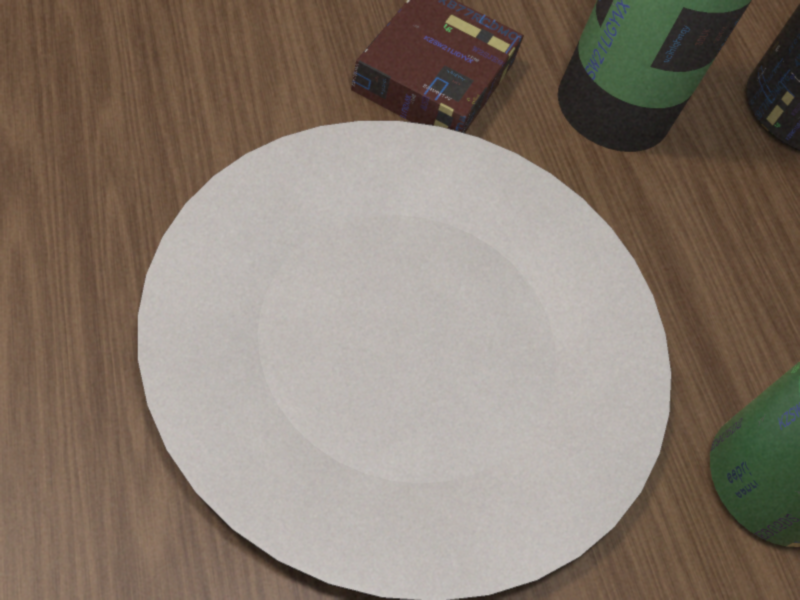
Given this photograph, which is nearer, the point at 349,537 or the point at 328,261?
the point at 349,537

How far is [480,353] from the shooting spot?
1.548 feet

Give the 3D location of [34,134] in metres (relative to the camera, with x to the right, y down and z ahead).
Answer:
(-0.199, -0.090, 0.499)

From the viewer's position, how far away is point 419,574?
0.396 meters

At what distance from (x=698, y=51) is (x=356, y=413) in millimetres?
271

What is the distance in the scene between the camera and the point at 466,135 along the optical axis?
52.9 cm

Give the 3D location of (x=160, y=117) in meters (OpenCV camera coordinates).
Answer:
(-0.136, -0.104, 0.520)

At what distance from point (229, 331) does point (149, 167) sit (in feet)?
0.378

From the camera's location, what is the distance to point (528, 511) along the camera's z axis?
0.424 metres

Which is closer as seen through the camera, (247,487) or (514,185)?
(247,487)

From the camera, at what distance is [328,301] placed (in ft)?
1.549

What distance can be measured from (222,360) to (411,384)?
0.093m

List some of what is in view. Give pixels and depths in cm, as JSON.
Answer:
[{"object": "plate", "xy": [404, 360], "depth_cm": 46.2}]

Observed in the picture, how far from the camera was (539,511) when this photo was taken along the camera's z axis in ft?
1.392

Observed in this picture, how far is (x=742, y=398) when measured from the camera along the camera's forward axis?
490mm

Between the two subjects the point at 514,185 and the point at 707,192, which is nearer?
the point at 514,185

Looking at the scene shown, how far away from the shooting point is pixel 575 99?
55.9cm

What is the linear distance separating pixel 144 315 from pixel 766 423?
0.292m
